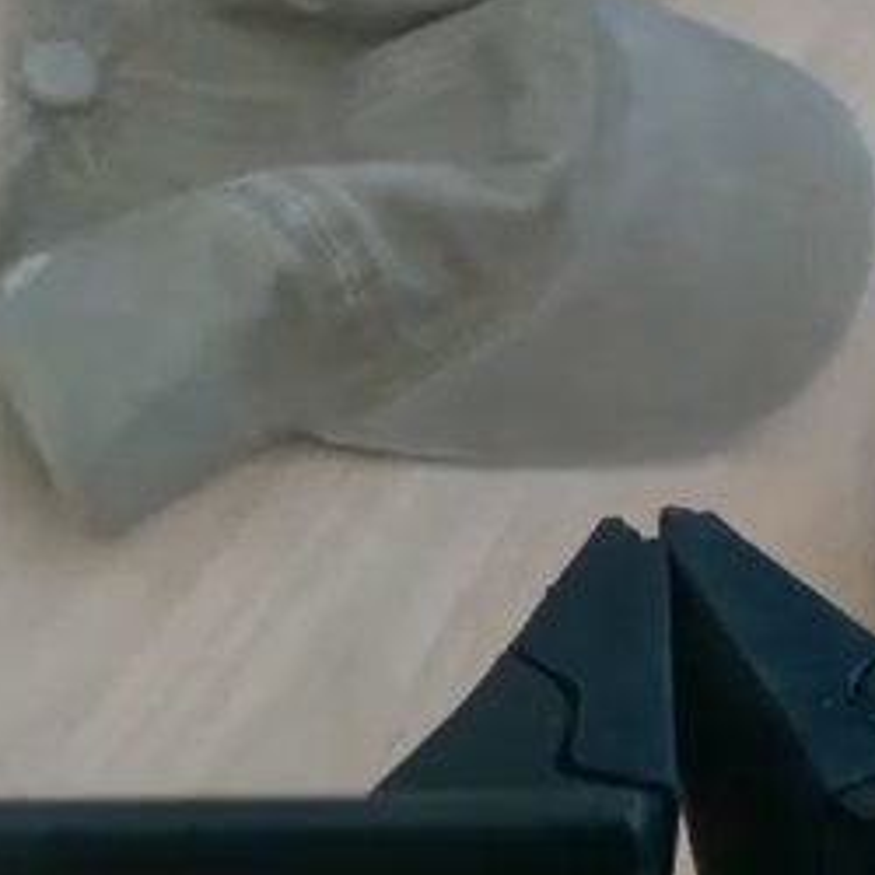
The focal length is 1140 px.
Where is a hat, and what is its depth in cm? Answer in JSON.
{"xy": [428, 211], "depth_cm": 21.4}
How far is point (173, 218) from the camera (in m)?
0.20
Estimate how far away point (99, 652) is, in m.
0.21
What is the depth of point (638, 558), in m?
0.09
